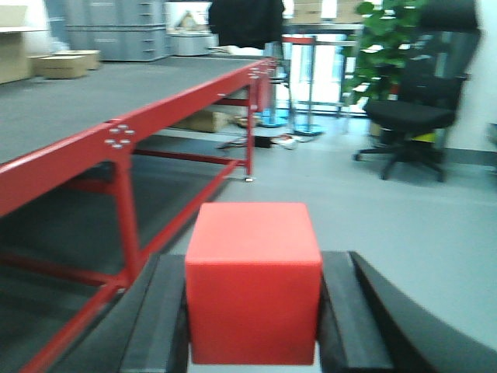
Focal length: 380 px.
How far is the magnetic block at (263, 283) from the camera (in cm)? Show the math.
Actual span ~ 3.2 cm
Opposite edges: (186, 283), (319, 283)
Apparent span = 319 - 186 = 133 px
Depth = focal length * actual span / apparent span = 380 * 3.2 / 133 = 9.1 cm
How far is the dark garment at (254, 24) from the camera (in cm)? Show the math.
Actual span ~ 50.4 cm
Opposite edges: (209, 24), (282, 24)
Apparent span = 282 - 209 = 73 px
Depth = focal length * actual span / apparent span = 380 * 50.4 / 73 = 262.4 cm
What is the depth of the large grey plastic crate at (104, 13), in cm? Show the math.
Actual span ~ 60.9 cm
Opposite edges: (66, 13), (164, 13)
Apparent span = 164 - 66 = 98 px
Depth = focal length * actual span / apparent span = 380 * 60.9 / 98 = 236.1 cm
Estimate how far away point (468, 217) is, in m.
2.150
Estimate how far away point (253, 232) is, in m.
0.100
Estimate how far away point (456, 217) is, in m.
2.153
